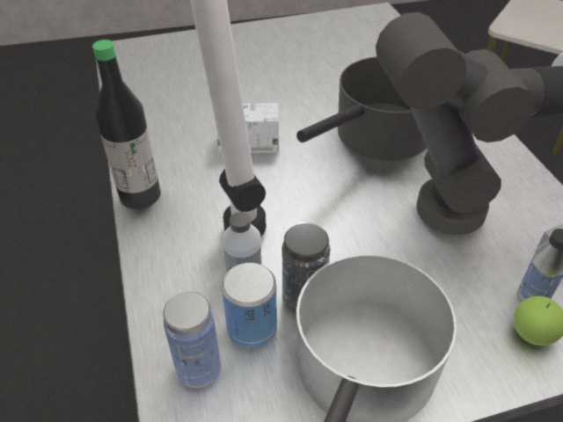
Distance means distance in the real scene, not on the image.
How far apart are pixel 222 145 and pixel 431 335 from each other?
40.4cm

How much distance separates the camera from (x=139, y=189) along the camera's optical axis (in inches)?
39.01

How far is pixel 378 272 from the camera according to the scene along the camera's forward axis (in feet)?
2.666

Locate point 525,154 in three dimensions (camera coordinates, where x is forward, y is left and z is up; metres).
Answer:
(1.125, -0.481, 0.112)

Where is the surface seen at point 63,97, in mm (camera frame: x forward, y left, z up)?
(2752, 1050, 549)

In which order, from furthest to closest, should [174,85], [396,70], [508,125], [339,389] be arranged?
[174,85], [508,125], [396,70], [339,389]

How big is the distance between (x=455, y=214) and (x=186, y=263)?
0.454m

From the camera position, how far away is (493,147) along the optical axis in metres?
1.141

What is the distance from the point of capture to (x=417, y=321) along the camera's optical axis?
32.57 inches

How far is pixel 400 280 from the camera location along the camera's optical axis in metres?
0.805

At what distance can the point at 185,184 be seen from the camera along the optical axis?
106.8cm

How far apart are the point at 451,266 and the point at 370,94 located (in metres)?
0.464

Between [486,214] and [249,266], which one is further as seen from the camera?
[486,214]

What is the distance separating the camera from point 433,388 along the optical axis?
2.369 ft

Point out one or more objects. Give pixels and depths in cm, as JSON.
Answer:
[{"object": "can", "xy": [250, 305], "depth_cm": 74.2}]

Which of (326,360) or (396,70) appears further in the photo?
(326,360)

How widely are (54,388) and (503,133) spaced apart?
4.768 ft

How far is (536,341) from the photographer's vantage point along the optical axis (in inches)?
31.20
